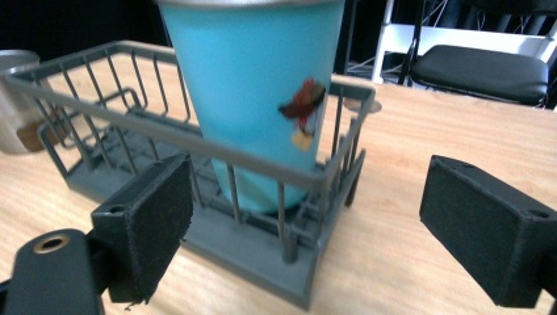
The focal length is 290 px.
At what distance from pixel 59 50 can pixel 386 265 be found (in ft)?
4.553

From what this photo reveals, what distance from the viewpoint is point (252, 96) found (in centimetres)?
11.5

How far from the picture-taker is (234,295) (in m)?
0.174

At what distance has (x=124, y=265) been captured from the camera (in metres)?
0.063

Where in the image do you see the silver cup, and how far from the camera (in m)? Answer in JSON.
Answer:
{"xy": [16, 99], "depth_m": 0.262}

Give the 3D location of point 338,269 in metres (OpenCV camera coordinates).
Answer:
(0.040, 0.073, 0.187)

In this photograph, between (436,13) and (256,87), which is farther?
(436,13)

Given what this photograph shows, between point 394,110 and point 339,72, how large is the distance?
4.603ft

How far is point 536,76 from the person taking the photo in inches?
33.10

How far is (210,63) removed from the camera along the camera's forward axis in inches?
4.30

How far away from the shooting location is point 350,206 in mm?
229

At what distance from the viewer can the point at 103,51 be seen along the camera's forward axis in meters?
0.242

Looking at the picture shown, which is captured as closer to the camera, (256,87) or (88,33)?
(256,87)

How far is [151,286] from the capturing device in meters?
0.068

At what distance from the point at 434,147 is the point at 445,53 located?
93.4cm

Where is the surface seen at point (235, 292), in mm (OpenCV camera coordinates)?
(-26, 83, 176)

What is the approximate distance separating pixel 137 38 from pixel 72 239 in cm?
160.7

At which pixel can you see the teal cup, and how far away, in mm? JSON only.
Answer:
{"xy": [254, 99], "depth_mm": 115}

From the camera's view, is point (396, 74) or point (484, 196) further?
point (396, 74)
